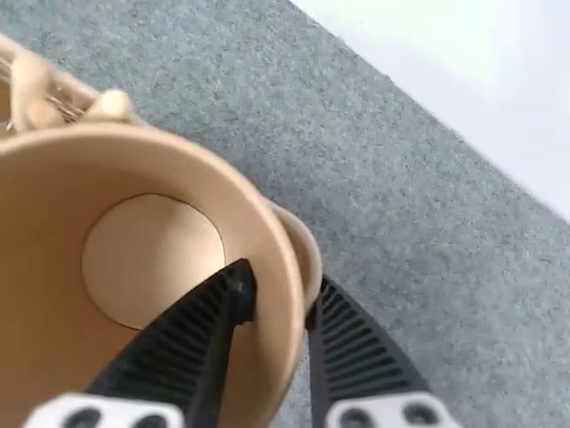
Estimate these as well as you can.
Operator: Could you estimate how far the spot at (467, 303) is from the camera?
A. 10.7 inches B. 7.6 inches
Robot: A.
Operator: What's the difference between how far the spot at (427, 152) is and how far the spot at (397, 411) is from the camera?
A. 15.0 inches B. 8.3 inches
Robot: B.
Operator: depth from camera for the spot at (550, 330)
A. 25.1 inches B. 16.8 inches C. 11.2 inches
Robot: C.
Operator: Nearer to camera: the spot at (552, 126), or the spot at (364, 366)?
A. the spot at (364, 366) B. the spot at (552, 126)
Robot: A.
